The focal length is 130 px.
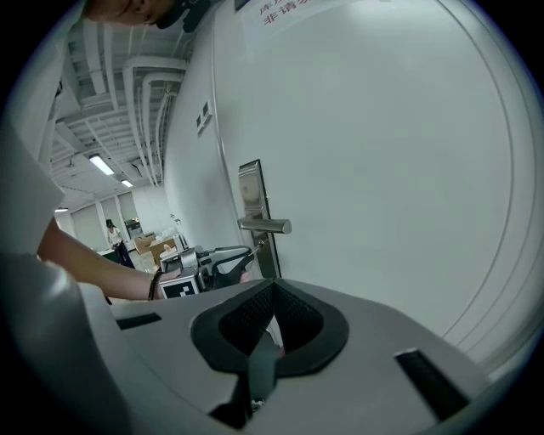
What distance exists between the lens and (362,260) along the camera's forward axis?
7.03 inches

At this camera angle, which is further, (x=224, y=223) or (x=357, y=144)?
(x=224, y=223)

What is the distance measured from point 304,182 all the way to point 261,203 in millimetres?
108

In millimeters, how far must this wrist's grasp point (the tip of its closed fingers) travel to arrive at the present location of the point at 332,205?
146

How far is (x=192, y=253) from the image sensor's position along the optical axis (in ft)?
0.66

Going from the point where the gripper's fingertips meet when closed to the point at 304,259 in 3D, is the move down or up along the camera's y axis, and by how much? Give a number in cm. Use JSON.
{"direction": "down", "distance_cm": 4.1}

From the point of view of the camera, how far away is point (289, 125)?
0.19 metres

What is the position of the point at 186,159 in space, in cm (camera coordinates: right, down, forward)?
(-69.7, -44.8, 86.0)

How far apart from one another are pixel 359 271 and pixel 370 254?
0.04m

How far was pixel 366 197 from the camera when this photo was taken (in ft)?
0.50

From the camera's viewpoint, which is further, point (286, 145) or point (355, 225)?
point (286, 145)

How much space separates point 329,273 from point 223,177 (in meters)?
0.49

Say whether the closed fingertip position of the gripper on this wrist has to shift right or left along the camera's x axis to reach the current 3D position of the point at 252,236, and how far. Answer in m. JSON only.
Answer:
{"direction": "left", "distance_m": 0.051}

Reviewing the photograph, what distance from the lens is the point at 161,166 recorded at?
2.54 meters

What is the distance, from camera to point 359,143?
138mm

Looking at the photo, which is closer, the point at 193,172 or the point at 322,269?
the point at 322,269

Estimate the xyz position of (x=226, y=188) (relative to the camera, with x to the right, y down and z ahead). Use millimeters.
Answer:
(-188, -108, 487)

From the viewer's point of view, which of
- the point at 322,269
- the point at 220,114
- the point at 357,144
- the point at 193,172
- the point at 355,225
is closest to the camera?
the point at 357,144

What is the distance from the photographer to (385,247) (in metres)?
0.15

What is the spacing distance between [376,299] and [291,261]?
0.632 ft

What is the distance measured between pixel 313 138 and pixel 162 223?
209.19 inches

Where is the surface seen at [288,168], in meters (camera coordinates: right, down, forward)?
(0.027, -0.083, 0.219)

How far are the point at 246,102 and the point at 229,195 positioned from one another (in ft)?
1.02

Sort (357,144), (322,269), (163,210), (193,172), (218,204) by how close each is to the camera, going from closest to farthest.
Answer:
(357,144) < (322,269) < (218,204) < (193,172) < (163,210)

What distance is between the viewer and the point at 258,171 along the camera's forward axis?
0.26m

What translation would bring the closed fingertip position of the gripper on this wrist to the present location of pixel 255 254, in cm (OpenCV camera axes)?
(-4.6, 6.1, 25.2)

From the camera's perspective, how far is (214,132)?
0.46m
